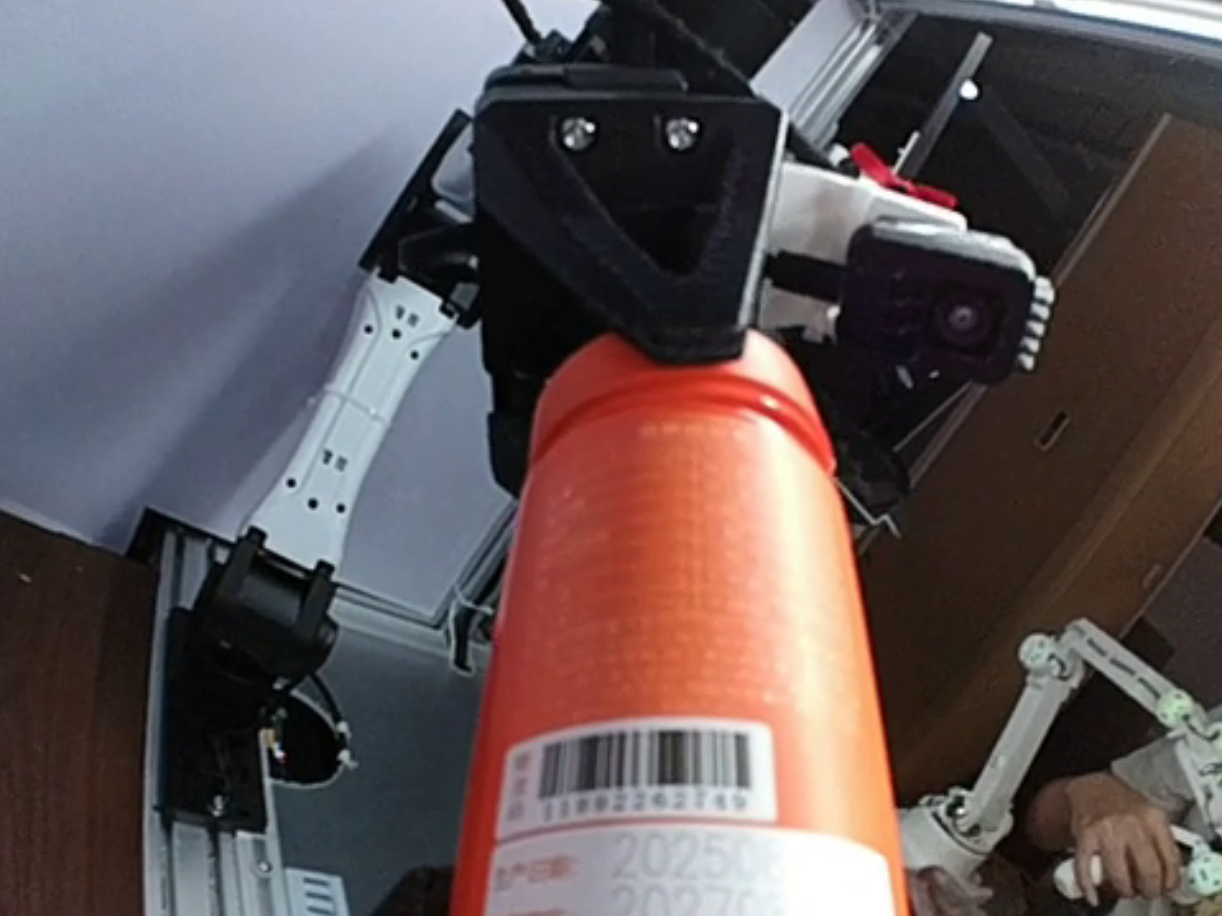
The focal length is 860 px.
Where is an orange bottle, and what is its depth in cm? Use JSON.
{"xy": [679, 879], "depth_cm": 6.6}
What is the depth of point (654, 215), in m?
0.171
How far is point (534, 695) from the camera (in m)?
0.084
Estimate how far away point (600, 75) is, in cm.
17.4
